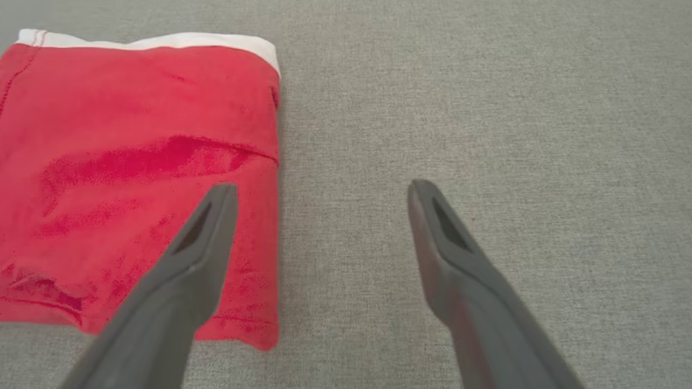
[request] In this picture, how far from the camera is pixel (681, 118), in mm? Digits only.
[reply] 250
[request] the folded red garment at (110, 168) further than 100 millimeters from cam
[reply] yes
[request] How far does pixel (689, 340) lie from the point of view of this shot, in mm? Digits only.
[reply] 191
[request] Going by depth from the camera, is pixel (614, 318) the nearer one relative to pixel (565, 186)?
[reply] yes
[request] From the camera, how far is pixel (104, 98), in mm? Digits only.
[reply] 215
[request] ok so pixel (438, 272) and pixel (598, 68), which one is further away from the camera in this shot
[reply] pixel (598, 68)
